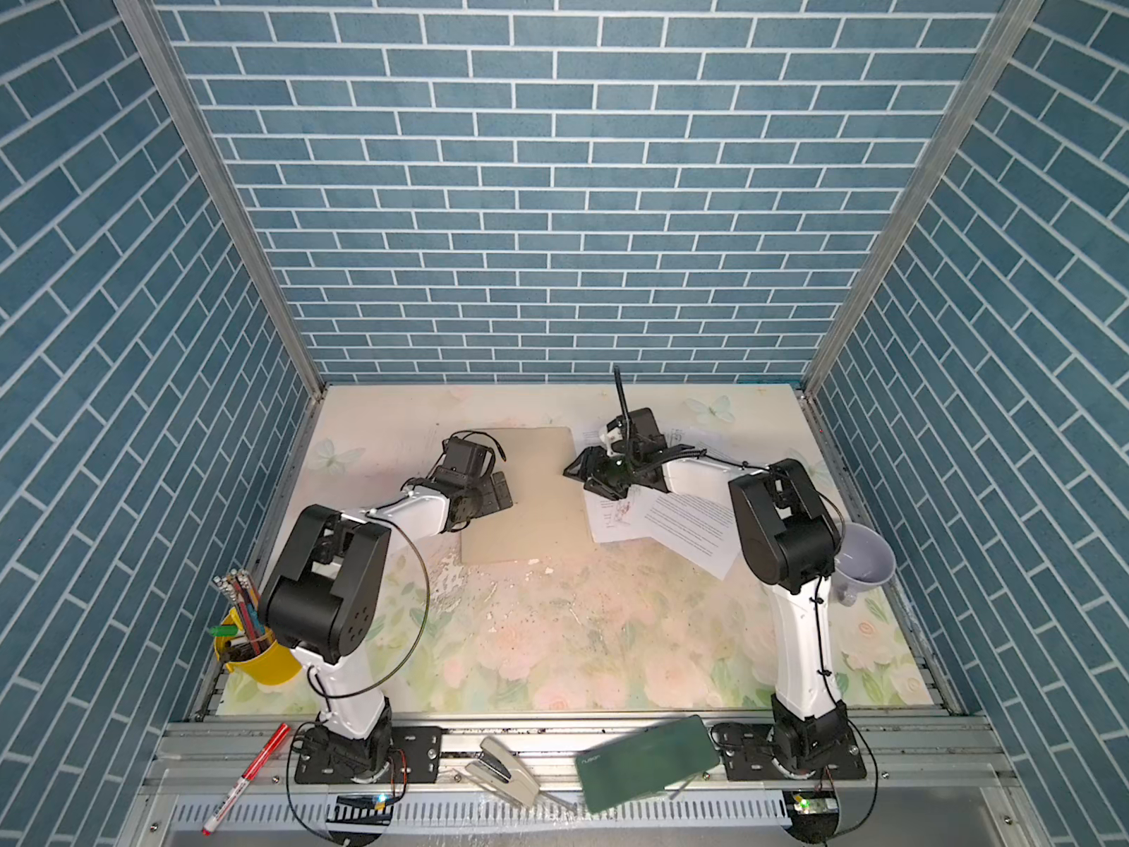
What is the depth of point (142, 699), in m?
0.727
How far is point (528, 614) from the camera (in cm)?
88.9
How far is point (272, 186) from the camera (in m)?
0.918
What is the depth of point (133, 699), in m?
0.705
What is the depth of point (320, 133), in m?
0.849
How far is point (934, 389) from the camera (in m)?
0.891
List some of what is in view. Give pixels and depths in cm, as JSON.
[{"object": "green notebook", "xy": [628, 768], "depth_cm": 73.8}, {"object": "grey stapler", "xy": [497, 766], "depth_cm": 72.4}]
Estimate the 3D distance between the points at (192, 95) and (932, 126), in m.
1.182
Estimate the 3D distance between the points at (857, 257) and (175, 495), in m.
1.288
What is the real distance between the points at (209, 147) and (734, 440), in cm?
112.6
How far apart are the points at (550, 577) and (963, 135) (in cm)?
99.2
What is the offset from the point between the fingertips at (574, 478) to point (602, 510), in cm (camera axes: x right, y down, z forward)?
5.5, 6.2, -1.3
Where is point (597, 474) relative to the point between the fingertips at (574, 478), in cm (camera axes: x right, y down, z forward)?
3.5, -1.7, -10.0
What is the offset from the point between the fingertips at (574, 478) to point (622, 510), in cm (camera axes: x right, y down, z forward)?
9.3, 6.0, -2.2
